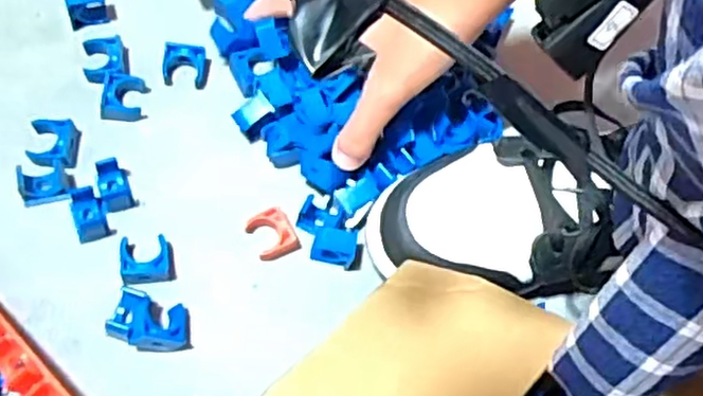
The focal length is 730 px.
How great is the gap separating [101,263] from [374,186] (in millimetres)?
160

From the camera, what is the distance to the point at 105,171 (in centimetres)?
41.3

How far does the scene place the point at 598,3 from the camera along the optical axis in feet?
1.111

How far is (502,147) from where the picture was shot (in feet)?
1.428

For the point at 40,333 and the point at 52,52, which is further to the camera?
the point at 52,52

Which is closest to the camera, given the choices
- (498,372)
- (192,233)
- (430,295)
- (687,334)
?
(687,334)

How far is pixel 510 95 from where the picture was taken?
0.190 m

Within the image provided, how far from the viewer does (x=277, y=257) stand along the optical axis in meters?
0.422

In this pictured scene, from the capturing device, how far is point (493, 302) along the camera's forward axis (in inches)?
14.17

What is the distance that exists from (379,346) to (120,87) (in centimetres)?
22.6

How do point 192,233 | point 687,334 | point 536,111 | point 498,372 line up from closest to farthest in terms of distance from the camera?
point 536,111, point 687,334, point 498,372, point 192,233

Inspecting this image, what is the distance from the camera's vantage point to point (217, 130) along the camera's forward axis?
452 millimetres

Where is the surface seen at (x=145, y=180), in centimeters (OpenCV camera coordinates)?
(-12.2, -1.0, 43.4)

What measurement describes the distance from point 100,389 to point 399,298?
16.5cm

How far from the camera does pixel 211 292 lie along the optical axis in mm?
414

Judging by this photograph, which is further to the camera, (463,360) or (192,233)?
(192,233)

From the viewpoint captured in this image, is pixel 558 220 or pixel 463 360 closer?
pixel 463 360

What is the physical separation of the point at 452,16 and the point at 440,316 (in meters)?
0.148

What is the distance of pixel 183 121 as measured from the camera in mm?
451

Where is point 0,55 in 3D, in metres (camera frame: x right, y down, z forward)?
(-0.216, -0.088, 0.449)

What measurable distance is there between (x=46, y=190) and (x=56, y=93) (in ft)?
0.213

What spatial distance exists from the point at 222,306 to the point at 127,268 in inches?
2.23

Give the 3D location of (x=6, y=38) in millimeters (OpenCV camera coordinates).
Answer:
(-214, -99, 454)
